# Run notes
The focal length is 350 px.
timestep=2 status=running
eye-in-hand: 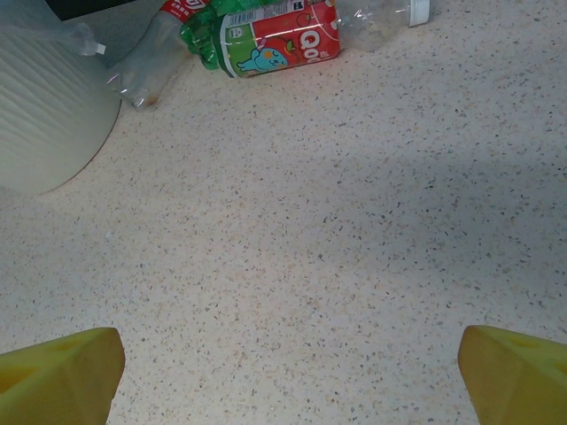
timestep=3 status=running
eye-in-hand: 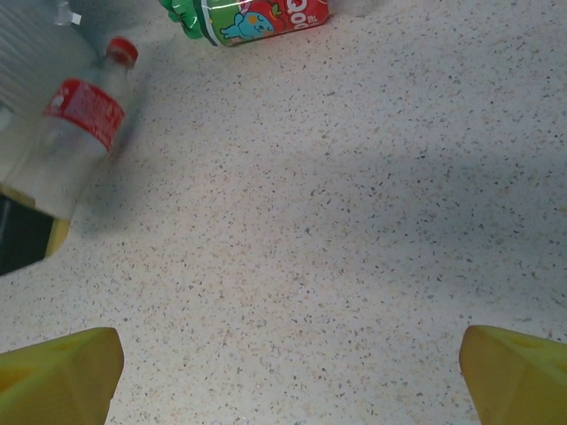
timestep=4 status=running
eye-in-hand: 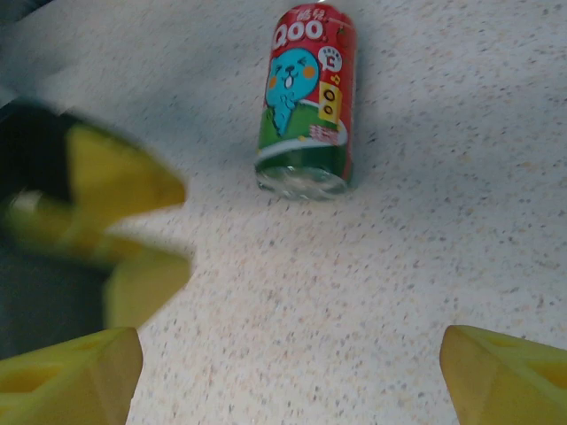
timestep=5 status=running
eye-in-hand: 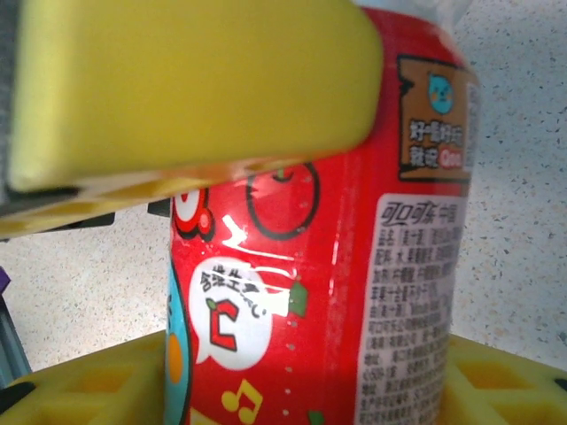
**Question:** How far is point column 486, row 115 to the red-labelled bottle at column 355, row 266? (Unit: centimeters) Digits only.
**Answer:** 23.6

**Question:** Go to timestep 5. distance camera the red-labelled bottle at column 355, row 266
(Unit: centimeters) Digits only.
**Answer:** 4.8

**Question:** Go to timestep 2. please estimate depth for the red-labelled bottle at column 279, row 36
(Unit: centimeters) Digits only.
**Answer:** 32.8

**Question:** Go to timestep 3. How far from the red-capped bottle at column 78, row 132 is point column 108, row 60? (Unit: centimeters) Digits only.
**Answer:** 13.4

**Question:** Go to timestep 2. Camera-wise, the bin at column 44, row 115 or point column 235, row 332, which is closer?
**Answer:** point column 235, row 332

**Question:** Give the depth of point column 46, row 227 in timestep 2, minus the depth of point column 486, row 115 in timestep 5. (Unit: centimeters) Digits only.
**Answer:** 20.8

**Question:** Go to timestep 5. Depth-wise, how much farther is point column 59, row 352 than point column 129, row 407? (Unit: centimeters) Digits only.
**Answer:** 31.7

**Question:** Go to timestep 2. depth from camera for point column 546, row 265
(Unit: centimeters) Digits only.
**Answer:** 22.0

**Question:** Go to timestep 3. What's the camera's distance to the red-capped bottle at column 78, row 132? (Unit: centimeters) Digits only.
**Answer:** 30.7

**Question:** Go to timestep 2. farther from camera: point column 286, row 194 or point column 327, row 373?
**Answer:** point column 286, row 194

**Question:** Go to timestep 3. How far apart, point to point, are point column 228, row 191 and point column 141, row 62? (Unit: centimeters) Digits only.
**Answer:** 24.9

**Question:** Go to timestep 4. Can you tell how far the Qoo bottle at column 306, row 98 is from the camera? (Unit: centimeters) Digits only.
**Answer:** 20.2

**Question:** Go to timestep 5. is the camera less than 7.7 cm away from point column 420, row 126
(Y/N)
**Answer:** Y

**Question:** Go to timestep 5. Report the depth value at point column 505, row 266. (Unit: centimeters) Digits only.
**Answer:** 19.3

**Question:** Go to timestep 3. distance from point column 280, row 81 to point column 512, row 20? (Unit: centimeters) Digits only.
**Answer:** 19.6

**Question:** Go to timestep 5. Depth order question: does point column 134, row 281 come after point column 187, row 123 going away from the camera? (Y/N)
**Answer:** Y

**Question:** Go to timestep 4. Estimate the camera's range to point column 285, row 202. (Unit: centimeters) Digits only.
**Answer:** 25.8

